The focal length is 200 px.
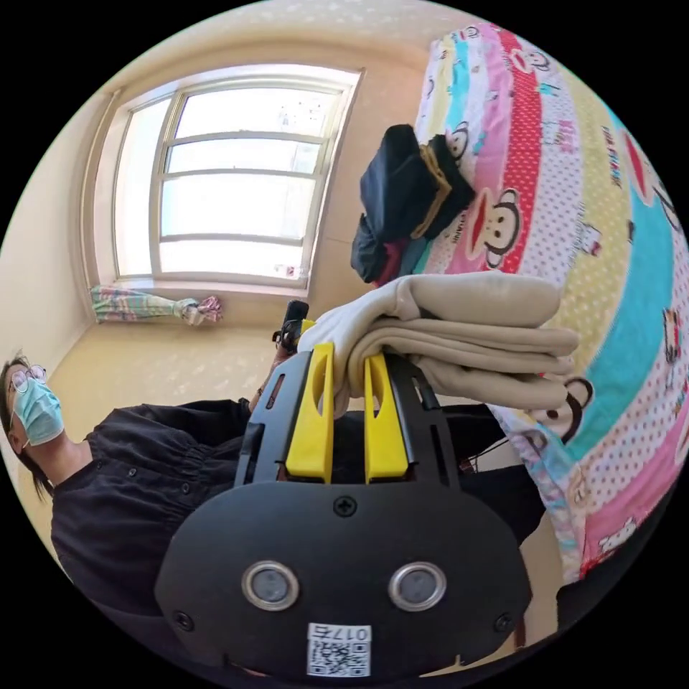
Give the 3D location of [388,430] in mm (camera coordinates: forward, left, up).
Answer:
(71, -18, -29)

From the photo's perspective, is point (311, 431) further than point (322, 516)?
Yes

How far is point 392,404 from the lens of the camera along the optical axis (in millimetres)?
81

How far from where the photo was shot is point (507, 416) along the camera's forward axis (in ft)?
0.791

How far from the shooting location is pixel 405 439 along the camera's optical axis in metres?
0.067

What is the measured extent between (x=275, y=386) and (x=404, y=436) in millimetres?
60

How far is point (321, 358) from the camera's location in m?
0.105

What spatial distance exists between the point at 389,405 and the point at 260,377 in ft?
4.070

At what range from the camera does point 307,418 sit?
0.076m

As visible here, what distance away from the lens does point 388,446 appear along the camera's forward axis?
0.066 m

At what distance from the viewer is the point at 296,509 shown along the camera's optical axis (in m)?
0.043

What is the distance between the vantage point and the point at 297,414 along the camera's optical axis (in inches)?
3.05

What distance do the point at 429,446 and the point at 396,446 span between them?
12 mm

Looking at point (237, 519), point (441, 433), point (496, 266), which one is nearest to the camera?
point (237, 519)

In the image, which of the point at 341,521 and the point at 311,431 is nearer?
the point at 341,521

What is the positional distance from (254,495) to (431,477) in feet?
0.180

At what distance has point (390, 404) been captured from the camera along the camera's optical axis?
0.265 ft

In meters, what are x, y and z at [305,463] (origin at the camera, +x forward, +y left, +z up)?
(0.061, 0.012, -0.038)

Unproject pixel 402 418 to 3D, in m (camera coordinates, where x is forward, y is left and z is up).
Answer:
(0.074, -0.024, -0.026)

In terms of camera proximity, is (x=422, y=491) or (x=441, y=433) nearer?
(x=422, y=491)

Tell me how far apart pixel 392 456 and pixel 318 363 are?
0.057m

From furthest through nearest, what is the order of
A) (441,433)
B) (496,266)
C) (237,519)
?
1. (496,266)
2. (441,433)
3. (237,519)

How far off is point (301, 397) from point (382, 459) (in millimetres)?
42
